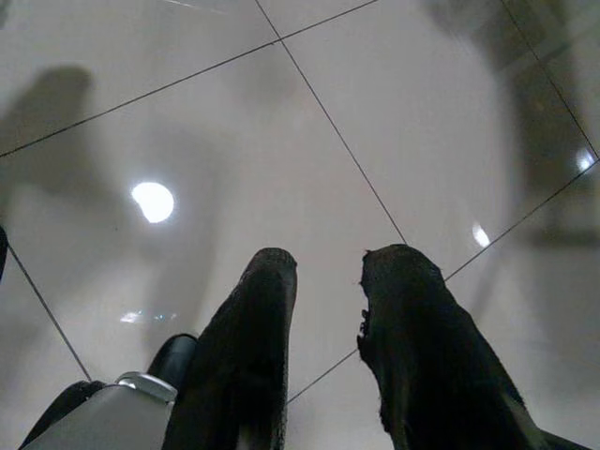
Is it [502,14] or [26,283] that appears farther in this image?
[502,14]

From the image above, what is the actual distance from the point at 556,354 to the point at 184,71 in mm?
996

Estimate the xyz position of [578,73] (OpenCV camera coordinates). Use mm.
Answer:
(706, -368, 952)

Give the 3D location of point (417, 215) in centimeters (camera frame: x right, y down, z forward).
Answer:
(24.3, -0.9, 77.5)

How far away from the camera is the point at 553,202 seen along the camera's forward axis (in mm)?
890

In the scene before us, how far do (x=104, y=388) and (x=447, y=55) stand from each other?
93.3 centimetres

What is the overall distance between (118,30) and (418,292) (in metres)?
0.78

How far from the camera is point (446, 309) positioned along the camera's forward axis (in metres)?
0.07

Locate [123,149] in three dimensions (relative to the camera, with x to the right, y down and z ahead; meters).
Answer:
(-0.299, -0.119, 0.641)

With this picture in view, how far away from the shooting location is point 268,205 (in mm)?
687

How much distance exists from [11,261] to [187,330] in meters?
0.28

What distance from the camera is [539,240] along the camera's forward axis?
2.848ft

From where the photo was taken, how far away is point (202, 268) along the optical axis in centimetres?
63.5

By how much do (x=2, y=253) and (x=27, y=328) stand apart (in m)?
0.12

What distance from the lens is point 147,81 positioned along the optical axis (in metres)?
0.67

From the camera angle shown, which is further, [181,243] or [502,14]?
[502,14]

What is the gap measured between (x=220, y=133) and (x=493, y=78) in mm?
666

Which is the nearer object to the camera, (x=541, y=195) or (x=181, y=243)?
(x=181, y=243)

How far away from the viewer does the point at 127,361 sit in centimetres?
58.5

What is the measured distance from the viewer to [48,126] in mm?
615

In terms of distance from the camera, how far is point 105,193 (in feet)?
2.04
